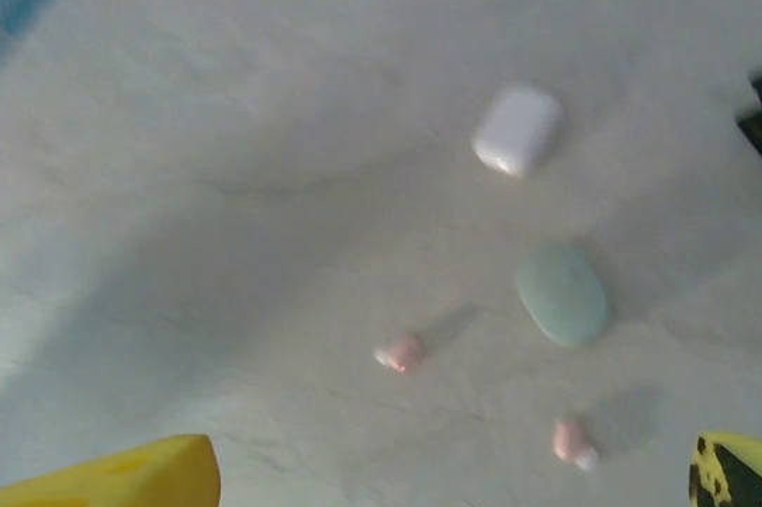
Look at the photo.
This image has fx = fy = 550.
would 10 centimetres of forward travel leave the gripper short of the mint case at pixel (563, 295)
Write 1 for yes and 0 for no. Answer: 1
What's the left-right separation from the fingertips to the white case at pixel (518, 128)? Round it. Write numbers in words. Answer: right: four centimetres
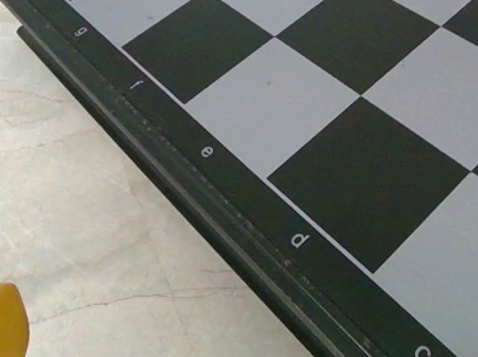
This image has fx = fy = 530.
would 20 centimetres of forward travel leave the gripper short of the black-and-grey chessboard at pixel (391, 30)
Write 1 for yes and 0 for no. Answer: 0
What's the left-right separation from the fingertips to the black-and-grey chessboard at pixel (391, 30)? Round it. Write numbers in words. Answer: right: four centimetres
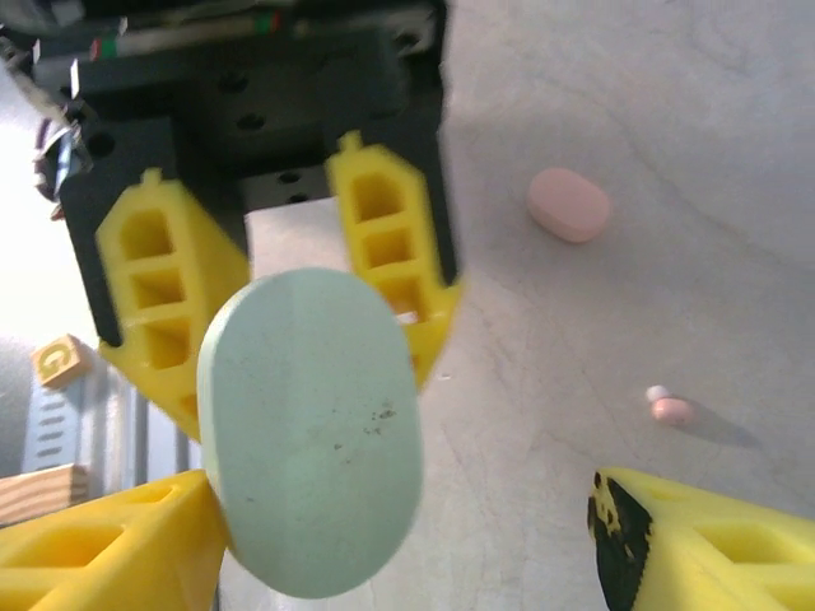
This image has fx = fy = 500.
would 20 centimetres of forward travel leave the gripper short of the pink case at pixel (569, 204)
Write 1 for yes and 0 for no. Answer: 1
What's the left-right separation from the fingertips to the pink case at pixel (569, 204)? Round it. Write numbers in words. Answer: right: twelve centimetres
